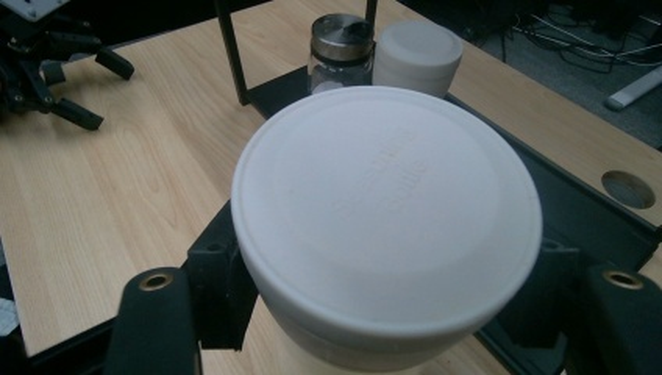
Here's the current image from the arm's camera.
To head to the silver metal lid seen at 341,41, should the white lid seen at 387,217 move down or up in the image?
Up
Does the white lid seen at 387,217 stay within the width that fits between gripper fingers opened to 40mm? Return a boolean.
False
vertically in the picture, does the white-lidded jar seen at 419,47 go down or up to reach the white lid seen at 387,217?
Down
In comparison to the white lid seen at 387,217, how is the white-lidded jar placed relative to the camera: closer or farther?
Farther
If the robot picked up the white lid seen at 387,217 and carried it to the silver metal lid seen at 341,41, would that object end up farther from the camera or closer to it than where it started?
Farther
